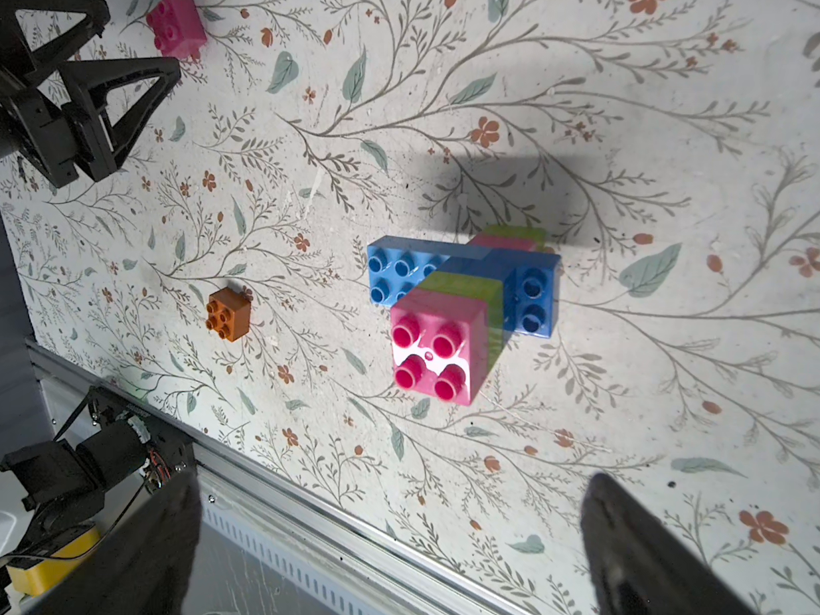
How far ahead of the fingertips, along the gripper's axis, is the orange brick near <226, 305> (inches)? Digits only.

10.1

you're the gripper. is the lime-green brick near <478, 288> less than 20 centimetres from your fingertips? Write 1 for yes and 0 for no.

1

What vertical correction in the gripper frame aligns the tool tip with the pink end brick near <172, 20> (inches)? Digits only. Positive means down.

-3.1

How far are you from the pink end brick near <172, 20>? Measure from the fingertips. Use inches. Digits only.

13.5

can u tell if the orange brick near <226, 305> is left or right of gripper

left

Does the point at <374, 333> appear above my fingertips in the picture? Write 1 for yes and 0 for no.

1

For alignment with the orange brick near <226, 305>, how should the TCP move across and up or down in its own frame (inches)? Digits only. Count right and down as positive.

-5.8, 5.0

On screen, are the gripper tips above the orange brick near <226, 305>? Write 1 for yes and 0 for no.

0

